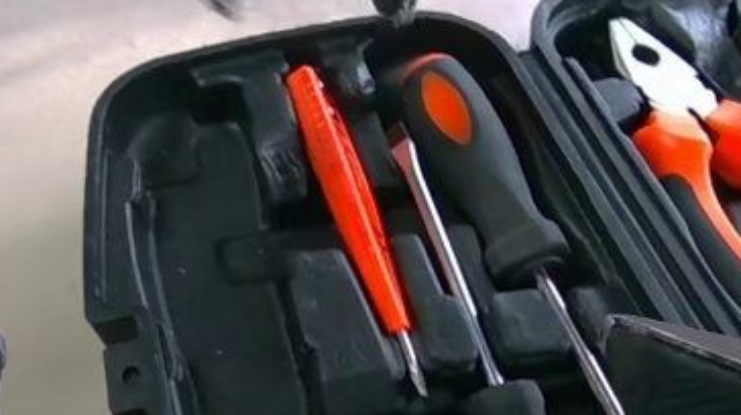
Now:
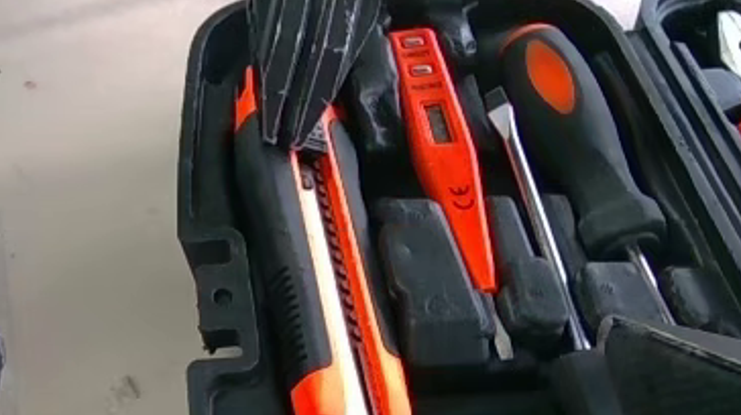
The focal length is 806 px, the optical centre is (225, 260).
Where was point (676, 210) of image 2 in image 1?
[579, 229]
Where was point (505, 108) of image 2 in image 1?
[406, 144]
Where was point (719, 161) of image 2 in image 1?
[616, 175]
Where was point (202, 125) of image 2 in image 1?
[107, 197]
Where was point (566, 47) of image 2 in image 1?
[461, 75]
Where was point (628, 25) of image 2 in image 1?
[520, 46]
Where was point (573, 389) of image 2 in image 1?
out of view
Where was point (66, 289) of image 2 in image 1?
out of view
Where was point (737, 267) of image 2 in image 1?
[640, 282]
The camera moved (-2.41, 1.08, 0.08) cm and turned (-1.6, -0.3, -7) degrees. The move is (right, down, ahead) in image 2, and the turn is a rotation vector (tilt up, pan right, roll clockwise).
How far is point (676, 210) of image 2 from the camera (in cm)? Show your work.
In image 1: (579, 229)
Lens distortion: small
Without the rotation = (579, 229) rotated by (1.6, 0.3, 7) degrees = (587, 250)
Disparity in x = 587 − 676 = -89 px
Pixels from centre = 587 − 225 = 362 px
Depth = (focal length × move right − pixels from centre × move ahead) / disparity = (806 × (-2.41) − 362 × 0.08) / (-89) = (-1942.46 − 28.96) / (-89) = -1971.42 / (-89) = 22.2 cm
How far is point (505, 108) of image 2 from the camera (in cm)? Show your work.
In image 1: (406, 144)
Lens distortion: small
Without the rotation = (406, 144) rotated by (1.6, 0.3, 7) degrees = (425, 144)
Disparity in x = 425 − 505 = -80 px
Pixels from centre = 425 − 225 = 200 px
Depth = (focal length × move right − pixels from centre × move ahead) / disparity = (806 × (-2.41) − 200 × 0.08) / (-80) = (-1942.46 − 16) / (-80) = -1958.46 / (-80) = 24.5 cm
